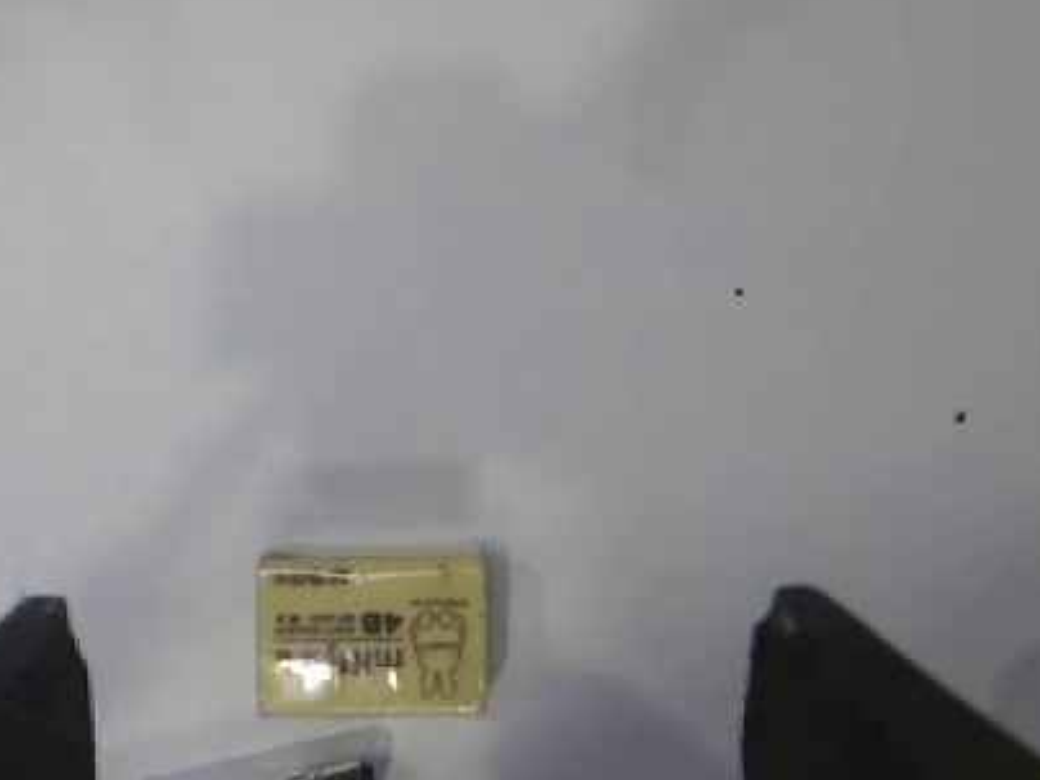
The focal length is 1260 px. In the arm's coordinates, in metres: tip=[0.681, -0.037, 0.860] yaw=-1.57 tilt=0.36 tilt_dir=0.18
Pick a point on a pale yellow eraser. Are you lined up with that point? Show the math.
Pale yellow eraser: pixel (361, 631)
Going straight down, the gripper lands at: (432, 503)
Offset right in the picture ~ -0.009 m
Offset up in the picture ~ -0.016 m
Picture right, in the arm's axes = (cos(yaw), sin(yaw)) = (cos(-1.57), sin(-1.57)) = (0.001, -1.000)
Picture up, in the arm's axes = (-sin(yaw), cos(yaw)) = (1.000, 0.001)
Move = offset right * picture right + offset up * picture up = -0.009 * (0.001, -1.000) + (-0.016) * (1.000, 0.001) = (-0.016, 0.009) m
Target = tip + move = (0.681, -0.037) + (-0.016, 0.009) = (0.665, -0.028) m
Length of the move = sqrt((-0.016)**2 + 0.009**2) = 0.018 m
Lined up (within 0.02 m)? 0.018 < 0.02, so yes
